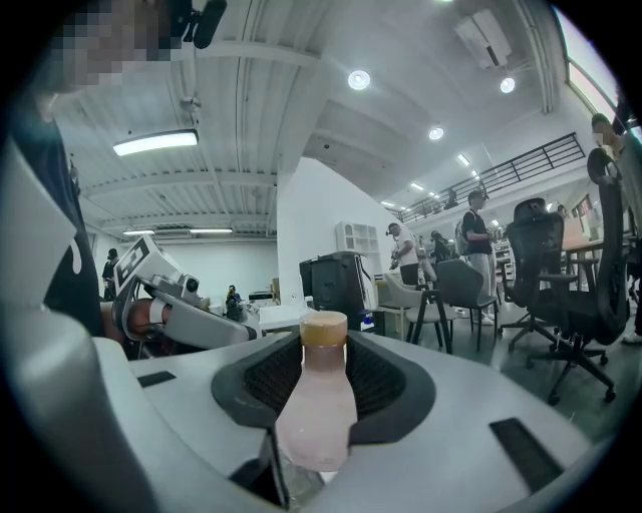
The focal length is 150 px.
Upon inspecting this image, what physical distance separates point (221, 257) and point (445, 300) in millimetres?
5140

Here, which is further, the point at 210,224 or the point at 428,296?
the point at 210,224

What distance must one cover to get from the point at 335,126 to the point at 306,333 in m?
5.879

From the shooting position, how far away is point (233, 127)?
1.304 m

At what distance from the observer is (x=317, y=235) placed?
2.971 m

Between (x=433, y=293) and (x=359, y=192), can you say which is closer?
(x=433, y=293)

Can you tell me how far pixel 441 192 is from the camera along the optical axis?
4.917 meters

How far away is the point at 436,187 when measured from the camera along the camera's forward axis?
16.860ft

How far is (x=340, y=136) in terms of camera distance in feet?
14.726

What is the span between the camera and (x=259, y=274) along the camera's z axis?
4.488 meters

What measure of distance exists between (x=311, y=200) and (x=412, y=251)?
2.175m

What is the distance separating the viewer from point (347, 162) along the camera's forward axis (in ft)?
19.045

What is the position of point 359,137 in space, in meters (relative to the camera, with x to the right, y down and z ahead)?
(1.268, -4.290, 4.544)

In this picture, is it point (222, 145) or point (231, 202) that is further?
point (231, 202)

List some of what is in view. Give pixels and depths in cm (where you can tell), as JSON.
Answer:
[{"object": "tan cap", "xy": [325, 328], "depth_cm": 9.4}, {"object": "pale pink bottle", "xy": [318, 411]}]

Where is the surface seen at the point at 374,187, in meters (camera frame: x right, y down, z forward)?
(2.396, -3.285, 6.643)

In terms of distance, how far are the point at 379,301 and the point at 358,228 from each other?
183.4 cm

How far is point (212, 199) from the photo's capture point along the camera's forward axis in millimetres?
2721
